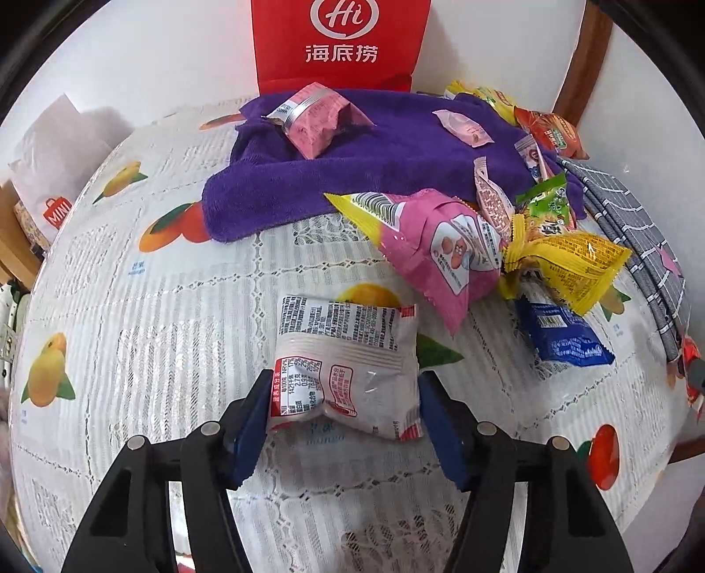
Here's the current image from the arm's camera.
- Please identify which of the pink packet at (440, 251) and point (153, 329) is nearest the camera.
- The pink packet at (440, 251)
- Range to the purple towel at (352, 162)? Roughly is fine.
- 16 centimeters
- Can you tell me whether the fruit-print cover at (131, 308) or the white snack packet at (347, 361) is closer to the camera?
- The white snack packet
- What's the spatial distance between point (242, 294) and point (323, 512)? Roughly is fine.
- 12 centimeters
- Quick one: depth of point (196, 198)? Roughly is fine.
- 19 centimeters
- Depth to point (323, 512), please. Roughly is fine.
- 9 centimeters
